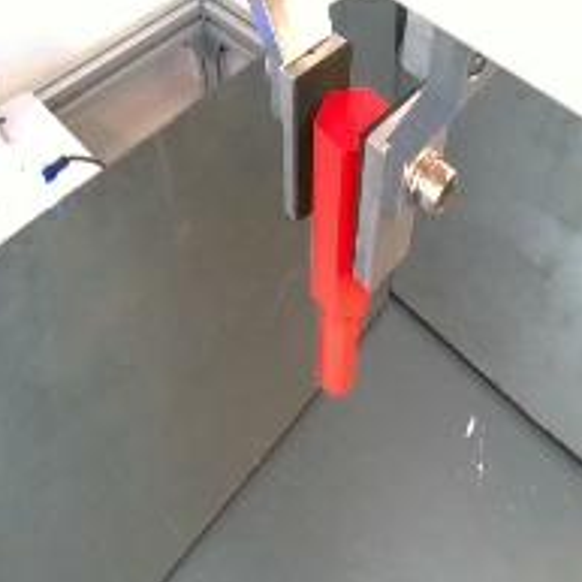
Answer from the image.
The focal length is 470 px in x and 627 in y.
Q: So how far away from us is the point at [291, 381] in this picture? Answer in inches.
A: The point at [291, 381] is at a depth of 16.0 in.
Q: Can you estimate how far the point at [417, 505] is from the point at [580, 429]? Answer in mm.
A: Measured in 3D, the distance from the point at [580, 429] to the point at [417, 505] is 146 mm.
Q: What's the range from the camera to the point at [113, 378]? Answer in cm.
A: The point at [113, 378] lies at roughly 33.0 cm from the camera.
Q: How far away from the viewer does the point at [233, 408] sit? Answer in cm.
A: Looking through the camera, the point at [233, 408] is about 37.6 cm away.
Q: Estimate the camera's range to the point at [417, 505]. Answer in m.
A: The distance from the camera to the point at [417, 505] is 0.372 m.
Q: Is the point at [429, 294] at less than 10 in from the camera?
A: No
